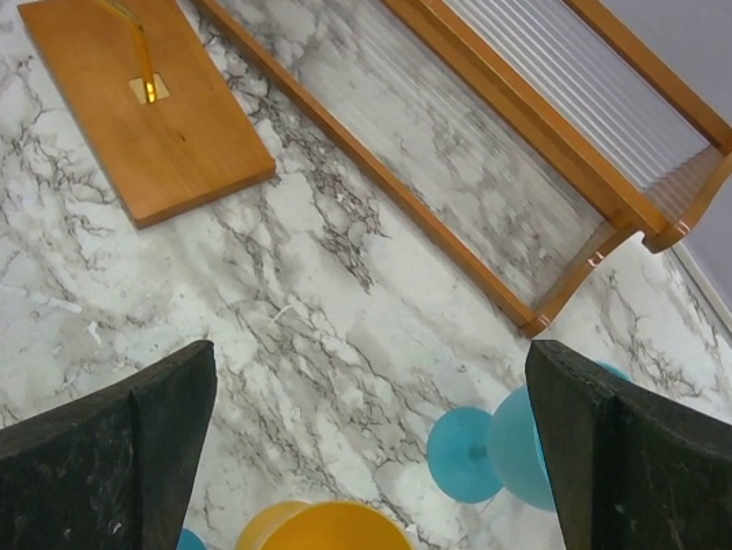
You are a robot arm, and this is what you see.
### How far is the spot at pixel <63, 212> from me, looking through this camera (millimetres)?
418

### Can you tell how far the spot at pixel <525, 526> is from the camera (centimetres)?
42.0

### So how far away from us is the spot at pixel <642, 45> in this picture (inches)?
16.4

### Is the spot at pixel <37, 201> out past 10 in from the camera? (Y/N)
Y

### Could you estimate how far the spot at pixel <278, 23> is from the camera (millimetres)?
534

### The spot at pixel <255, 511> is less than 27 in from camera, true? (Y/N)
Y

